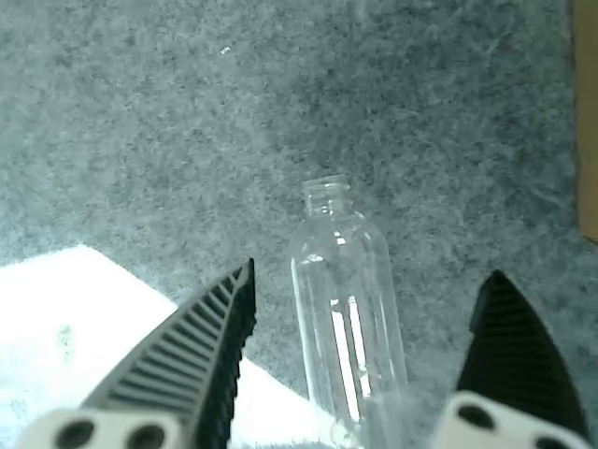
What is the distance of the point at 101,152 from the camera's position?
0.228 m

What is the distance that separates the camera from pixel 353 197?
201 millimetres

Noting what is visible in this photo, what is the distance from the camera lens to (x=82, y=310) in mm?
242

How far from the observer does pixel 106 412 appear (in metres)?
0.073

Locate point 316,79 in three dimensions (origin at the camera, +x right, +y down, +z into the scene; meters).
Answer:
(0.009, -0.068, 0.199)

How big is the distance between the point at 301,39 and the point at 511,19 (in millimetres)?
91

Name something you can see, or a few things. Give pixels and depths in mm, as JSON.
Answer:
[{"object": "uncapped bottle", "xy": [346, 299], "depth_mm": 207}]

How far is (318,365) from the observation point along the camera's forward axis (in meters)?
0.214

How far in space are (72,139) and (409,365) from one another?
0.695ft

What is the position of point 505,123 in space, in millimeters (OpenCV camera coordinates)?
(90, -44, 183)

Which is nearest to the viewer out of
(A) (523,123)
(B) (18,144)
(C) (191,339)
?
(C) (191,339)

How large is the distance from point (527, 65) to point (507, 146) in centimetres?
3.4

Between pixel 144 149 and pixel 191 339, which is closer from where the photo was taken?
pixel 191 339

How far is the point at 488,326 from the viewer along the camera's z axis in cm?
9.6

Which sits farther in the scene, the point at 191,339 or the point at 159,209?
the point at 159,209

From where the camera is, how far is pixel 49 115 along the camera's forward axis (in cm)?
23.3

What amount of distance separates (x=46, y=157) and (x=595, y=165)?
26.3 centimetres

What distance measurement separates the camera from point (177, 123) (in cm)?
21.6
